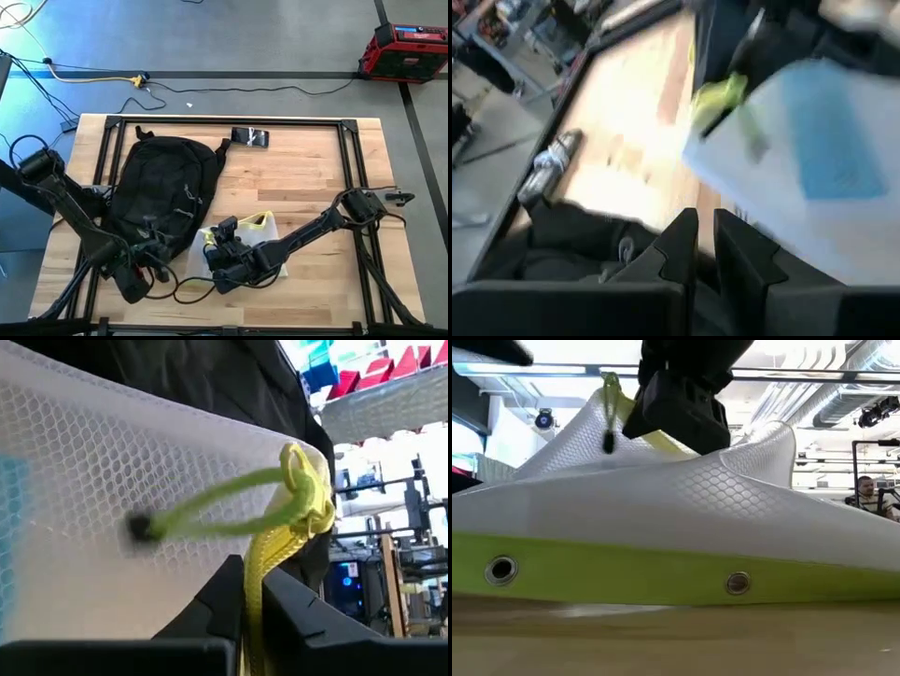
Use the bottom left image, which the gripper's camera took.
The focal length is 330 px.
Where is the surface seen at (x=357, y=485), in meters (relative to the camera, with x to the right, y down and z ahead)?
(1.491, -0.249, 3.717)

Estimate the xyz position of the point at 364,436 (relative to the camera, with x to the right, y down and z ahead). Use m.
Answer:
(1.562, -0.792, 3.703)

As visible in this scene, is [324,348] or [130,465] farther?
[324,348]

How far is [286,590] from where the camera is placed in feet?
0.251

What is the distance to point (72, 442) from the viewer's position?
16.9 centimetres

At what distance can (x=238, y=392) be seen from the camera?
32.8 cm

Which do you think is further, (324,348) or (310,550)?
(324,348)

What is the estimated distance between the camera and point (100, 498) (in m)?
0.172

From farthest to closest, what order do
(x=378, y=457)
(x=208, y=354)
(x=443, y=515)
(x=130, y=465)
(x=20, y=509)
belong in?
(x=378, y=457) > (x=443, y=515) > (x=208, y=354) > (x=130, y=465) > (x=20, y=509)

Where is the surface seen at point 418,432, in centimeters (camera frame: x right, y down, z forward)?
(212.1, -82.1, 363.2)

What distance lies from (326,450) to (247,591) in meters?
0.400

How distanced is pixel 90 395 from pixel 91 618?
0.119m

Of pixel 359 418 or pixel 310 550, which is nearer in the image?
pixel 310 550

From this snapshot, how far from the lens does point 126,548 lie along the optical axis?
0.576ft

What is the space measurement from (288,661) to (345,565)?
268.3cm

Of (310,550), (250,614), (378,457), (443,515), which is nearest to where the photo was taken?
(250,614)

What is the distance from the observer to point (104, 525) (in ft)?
0.558

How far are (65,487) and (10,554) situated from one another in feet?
0.135

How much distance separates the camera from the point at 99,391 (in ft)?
0.610

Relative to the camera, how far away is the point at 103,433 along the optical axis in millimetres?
181

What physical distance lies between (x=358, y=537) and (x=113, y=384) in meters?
3.366

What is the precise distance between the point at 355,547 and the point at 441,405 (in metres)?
1.609

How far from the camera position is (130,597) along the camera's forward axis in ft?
0.563
